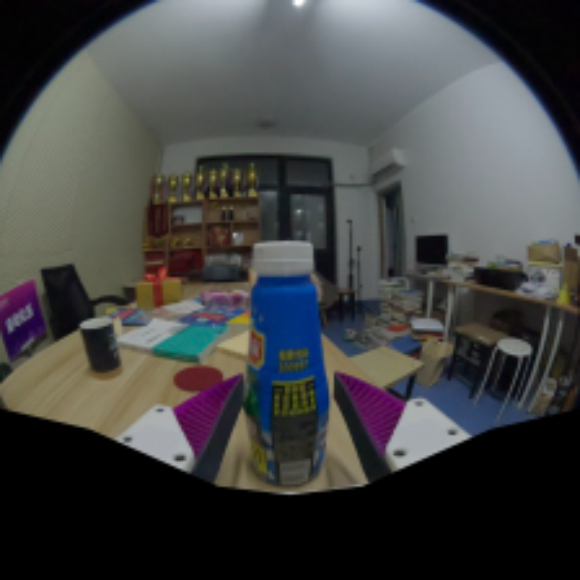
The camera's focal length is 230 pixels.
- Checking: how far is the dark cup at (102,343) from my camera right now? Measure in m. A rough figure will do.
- 0.28m from the camera.
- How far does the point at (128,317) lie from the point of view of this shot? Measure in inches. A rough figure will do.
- I'd estimate 25in.
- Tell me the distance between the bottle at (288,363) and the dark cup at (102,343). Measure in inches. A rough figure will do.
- The distance is about 15in.
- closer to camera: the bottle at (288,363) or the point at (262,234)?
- Looks like the bottle at (288,363).
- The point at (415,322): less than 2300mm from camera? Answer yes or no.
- yes
